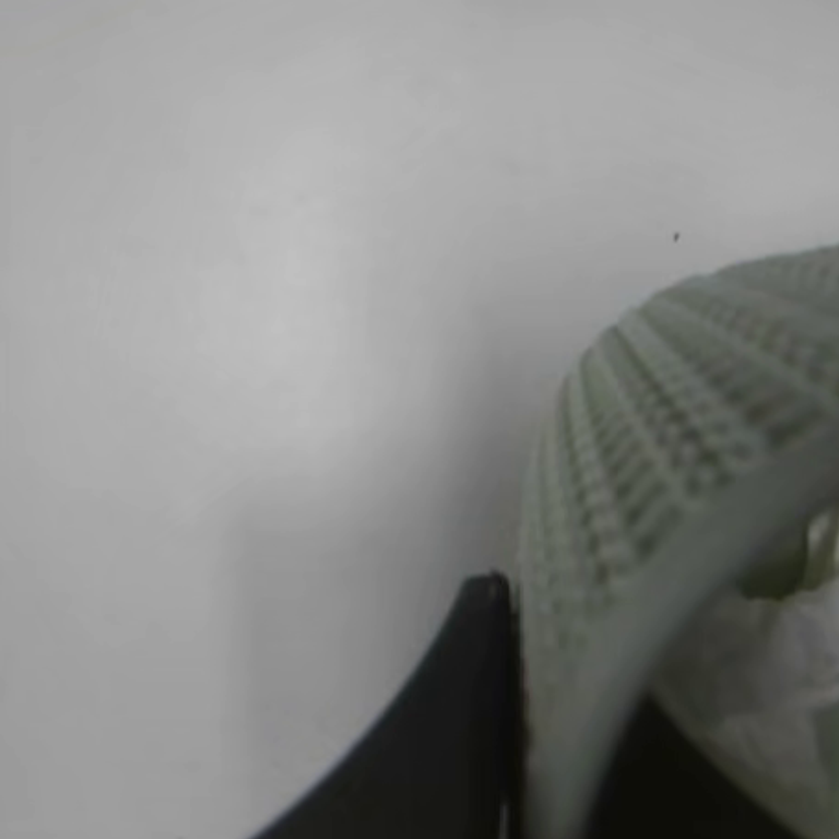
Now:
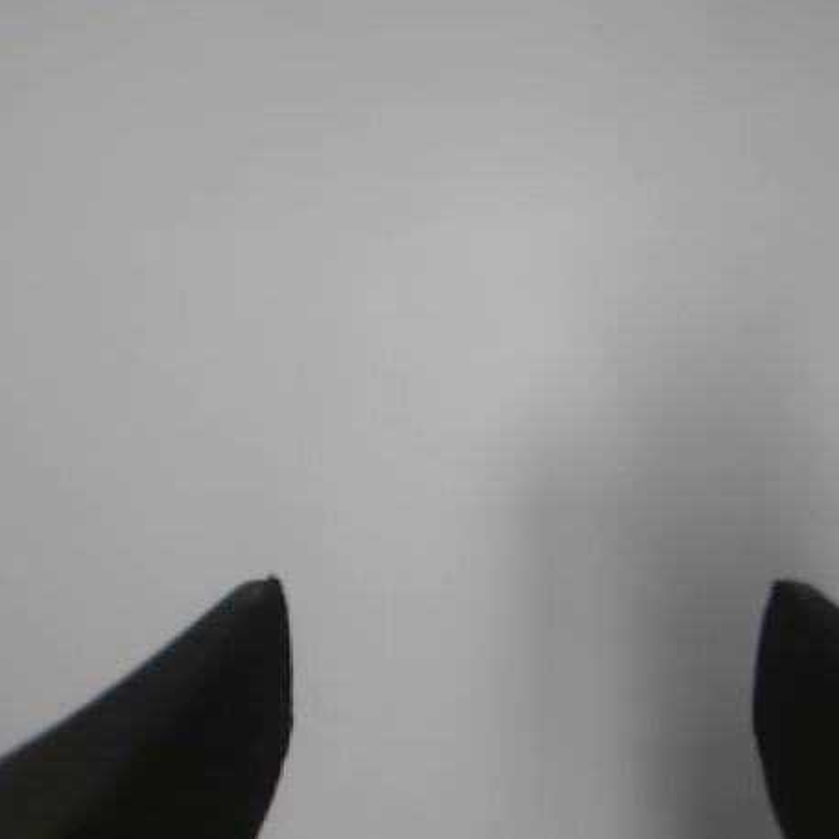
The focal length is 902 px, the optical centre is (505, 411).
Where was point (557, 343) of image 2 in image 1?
out of view
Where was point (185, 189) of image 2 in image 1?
out of view
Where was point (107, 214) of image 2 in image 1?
out of view
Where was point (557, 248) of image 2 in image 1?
out of view
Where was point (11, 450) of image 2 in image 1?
out of view
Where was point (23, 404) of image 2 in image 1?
out of view
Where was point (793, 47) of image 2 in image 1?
out of view
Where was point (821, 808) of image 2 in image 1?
on the gripper
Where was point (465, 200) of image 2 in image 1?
out of view
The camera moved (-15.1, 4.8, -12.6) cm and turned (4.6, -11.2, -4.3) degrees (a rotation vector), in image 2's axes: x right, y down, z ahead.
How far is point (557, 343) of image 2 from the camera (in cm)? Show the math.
Match in image 1: out of view, so can't triangulate
Depth ≈ 35.4 cm
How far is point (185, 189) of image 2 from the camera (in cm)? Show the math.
Match in image 1: out of view, so can't triangulate
Depth ≈ 37.2 cm
